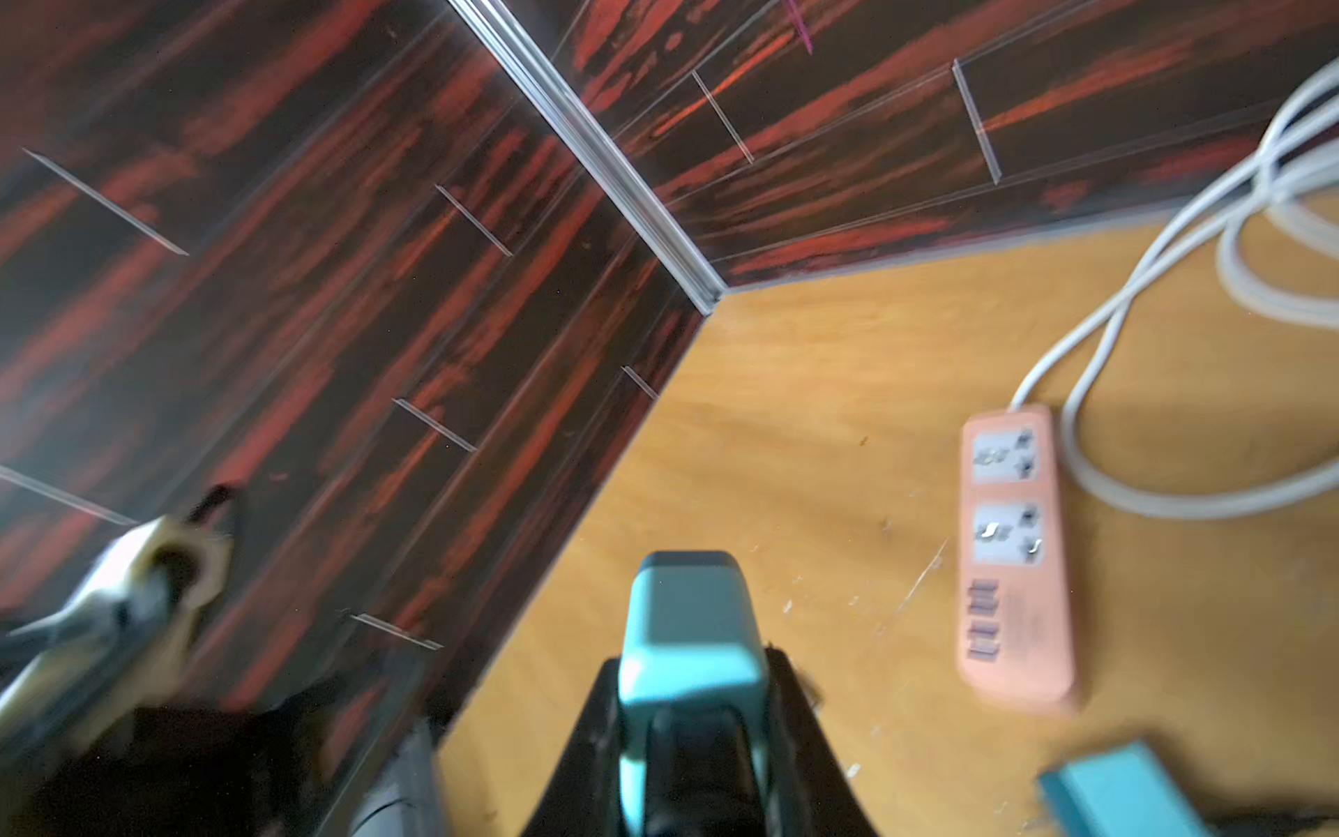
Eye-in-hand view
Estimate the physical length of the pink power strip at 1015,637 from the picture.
16.1 cm
